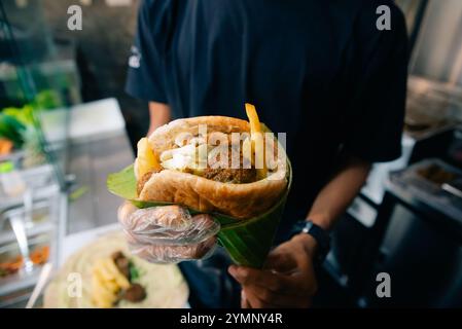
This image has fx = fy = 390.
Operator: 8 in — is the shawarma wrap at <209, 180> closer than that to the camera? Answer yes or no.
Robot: no
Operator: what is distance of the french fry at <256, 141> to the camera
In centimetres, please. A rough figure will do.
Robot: 31 cm
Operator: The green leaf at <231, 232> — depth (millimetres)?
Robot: 342 mm
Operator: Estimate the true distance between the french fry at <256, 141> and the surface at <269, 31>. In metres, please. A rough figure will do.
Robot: 0.21 m
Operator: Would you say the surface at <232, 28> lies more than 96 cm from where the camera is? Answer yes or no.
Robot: no
